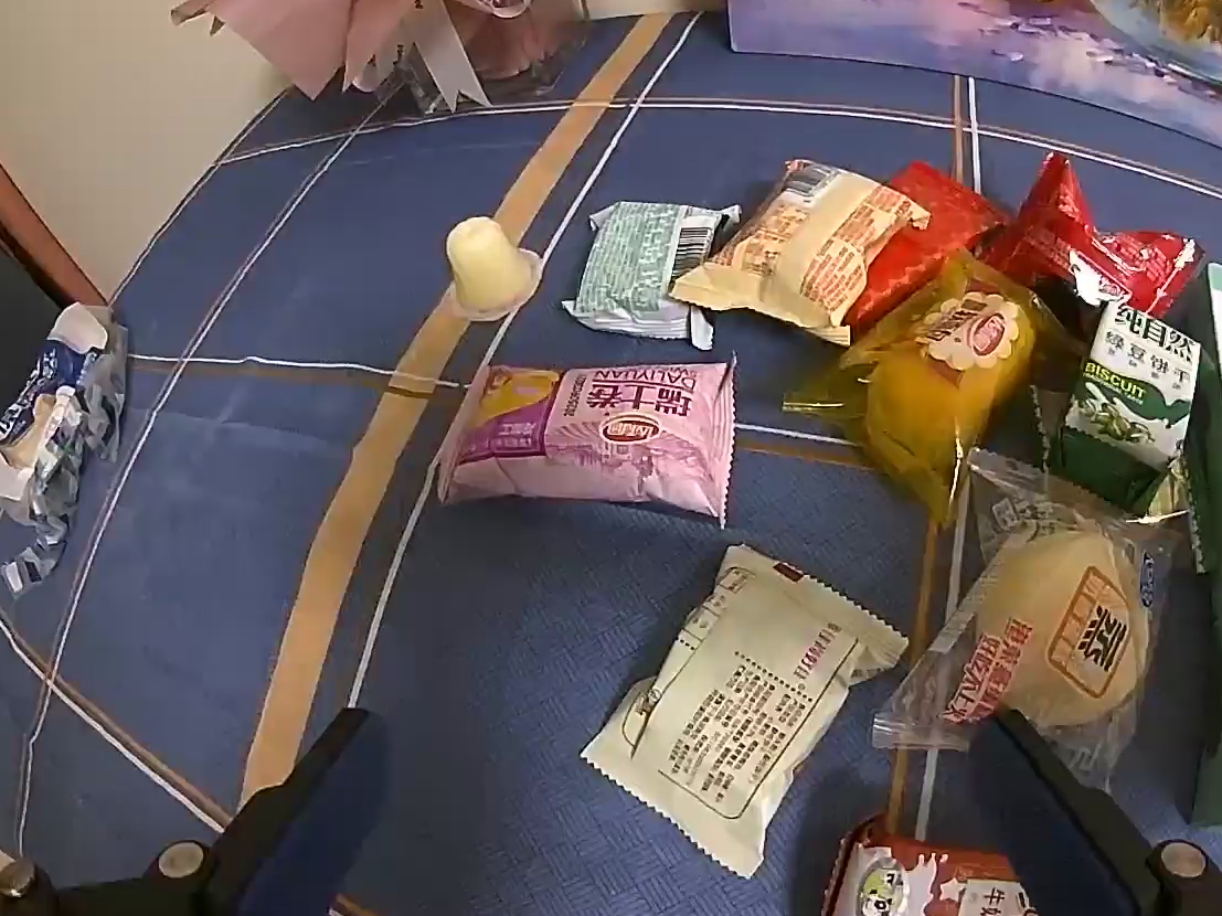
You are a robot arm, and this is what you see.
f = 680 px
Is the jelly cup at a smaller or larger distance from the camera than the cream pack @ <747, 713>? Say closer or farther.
farther
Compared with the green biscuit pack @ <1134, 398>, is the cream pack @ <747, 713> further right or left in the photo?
left
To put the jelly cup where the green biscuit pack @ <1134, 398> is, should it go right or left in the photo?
right
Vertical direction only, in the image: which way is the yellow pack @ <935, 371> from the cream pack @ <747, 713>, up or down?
up
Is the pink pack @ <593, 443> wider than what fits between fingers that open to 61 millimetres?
nope
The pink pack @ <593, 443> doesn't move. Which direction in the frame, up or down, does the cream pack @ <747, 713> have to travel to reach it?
up
